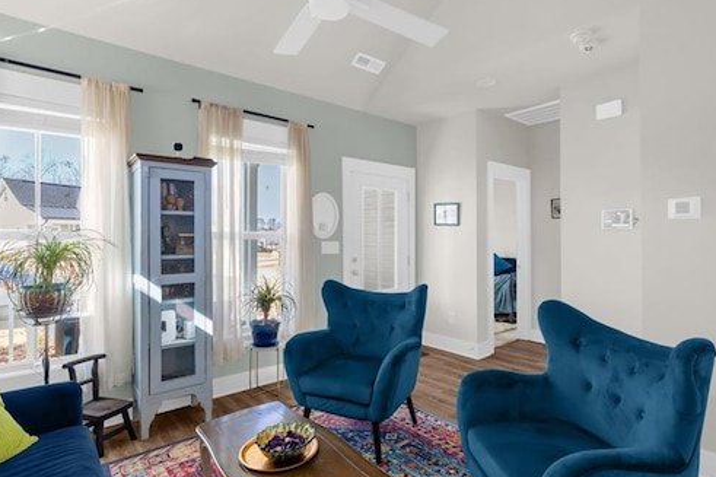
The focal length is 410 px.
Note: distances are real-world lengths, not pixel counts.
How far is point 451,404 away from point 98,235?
287 centimetres

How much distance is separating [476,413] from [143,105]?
3139mm

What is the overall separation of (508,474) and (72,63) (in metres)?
3.59

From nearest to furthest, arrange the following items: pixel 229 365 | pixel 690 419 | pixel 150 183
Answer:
pixel 690 419 < pixel 150 183 < pixel 229 365

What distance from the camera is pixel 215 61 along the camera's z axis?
3465 millimetres

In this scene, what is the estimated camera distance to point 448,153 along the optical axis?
4.68 metres

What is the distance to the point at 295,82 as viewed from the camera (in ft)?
12.7

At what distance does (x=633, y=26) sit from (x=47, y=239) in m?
4.12

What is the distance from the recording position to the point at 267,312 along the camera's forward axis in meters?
3.55

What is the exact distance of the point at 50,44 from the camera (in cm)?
291

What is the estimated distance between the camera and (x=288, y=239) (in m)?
3.89

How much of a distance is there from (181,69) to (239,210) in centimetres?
120

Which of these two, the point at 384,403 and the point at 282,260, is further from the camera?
the point at 282,260

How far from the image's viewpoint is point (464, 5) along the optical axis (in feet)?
10.4

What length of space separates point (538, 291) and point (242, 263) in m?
3.56

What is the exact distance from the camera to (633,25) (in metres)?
2.57

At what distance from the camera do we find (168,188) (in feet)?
9.70

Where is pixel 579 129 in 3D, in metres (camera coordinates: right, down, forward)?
(1.97, -0.97, 3.46)

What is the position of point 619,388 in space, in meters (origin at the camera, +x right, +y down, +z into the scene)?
(1.15, 0.66, 1.68)

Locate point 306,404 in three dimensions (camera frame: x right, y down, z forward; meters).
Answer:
(-0.32, 1.07, 2.65)

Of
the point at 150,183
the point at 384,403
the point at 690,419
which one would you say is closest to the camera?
the point at 690,419

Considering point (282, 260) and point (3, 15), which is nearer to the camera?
point (3, 15)
